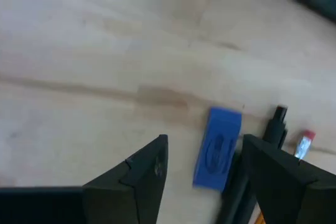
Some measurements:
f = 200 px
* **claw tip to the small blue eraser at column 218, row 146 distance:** 2.2 cm
